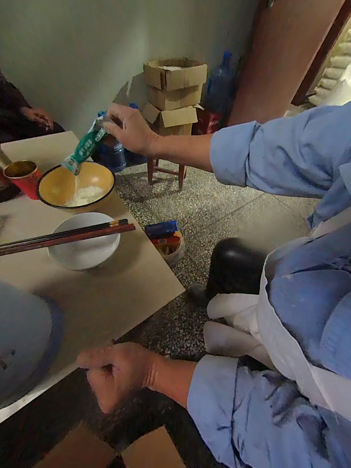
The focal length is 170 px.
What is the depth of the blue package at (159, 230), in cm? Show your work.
Edge pixels: (145, 233), (177, 227)
True size ≈ 14.8 cm
Apparent size = √((177 − 145)² + (233 − 227)²) = 33 px
Distance = focal length × true size ÷ apparent size = 170 × 14.8 ÷ 33 = 76.2 cm
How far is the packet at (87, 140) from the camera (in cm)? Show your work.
Edge pixels: (106, 115), (67, 169)
True size ≈ 14.3 cm
Apparent size = √((106 − 67)² + (169 − 115)²) = 67 px
Distance = focal length × true size ÷ apparent size = 170 × 14.3 ÷ 67 = 36.3 cm
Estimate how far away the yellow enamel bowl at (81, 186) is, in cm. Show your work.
Edge pixels: (38, 187), (114, 183)
True size ≈ 20.1 cm
Apparent size = √((114 − 38)² + (187 − 183)²) = 76 px
Distance = focal length × true size ÷ apparent size = 170 × 20.1 ÷ 76 = 45.0 cm
